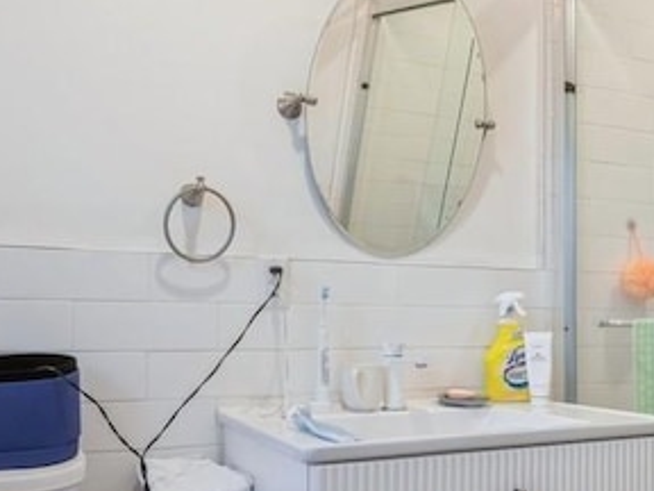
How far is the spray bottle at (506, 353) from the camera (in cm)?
145.2
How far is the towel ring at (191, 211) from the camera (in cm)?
125.5
